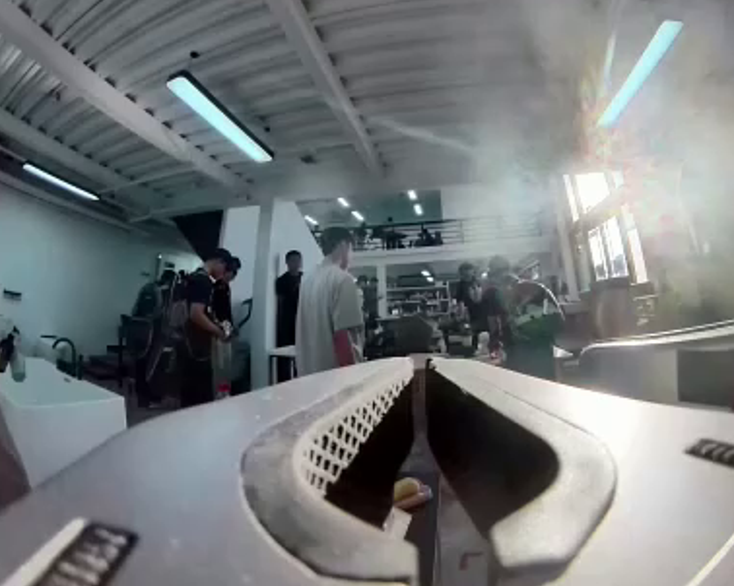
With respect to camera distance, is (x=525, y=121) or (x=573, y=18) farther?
(x=525, y=121)

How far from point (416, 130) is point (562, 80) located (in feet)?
5.03

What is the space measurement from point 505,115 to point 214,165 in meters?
3.43

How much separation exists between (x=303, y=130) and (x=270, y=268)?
1.82 meters

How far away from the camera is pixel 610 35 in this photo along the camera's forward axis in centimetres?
113.4

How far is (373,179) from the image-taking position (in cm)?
352.9

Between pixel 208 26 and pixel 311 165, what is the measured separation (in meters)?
2.14

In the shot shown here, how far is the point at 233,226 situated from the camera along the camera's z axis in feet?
14.25

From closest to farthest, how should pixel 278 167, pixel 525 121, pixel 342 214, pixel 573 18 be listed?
pixel 573 18, pixel 525 121, pixel 278 167, pixel 342 214

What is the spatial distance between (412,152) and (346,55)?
5.266ft

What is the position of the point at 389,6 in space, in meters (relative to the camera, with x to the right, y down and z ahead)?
(0.059, -1.743, 1.270)

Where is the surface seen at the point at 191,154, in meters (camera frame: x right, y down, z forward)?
(-2.047, -1.435, 2.913)

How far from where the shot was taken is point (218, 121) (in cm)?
198.1

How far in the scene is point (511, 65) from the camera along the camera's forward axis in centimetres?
165.0

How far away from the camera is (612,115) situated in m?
1.70

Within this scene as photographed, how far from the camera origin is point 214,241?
4.55 metres

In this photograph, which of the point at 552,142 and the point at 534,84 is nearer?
the point at 534,84

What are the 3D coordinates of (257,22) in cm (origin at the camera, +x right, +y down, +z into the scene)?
(-82.6, -169.9, 140.0)

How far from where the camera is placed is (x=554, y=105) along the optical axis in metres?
2.07

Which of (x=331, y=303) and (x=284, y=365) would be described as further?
(x=284, y=365)

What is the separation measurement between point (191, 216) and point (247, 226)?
4.172ft

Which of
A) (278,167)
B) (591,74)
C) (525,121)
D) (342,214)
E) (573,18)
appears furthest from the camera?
(342,214)

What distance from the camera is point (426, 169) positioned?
3375 millimetres
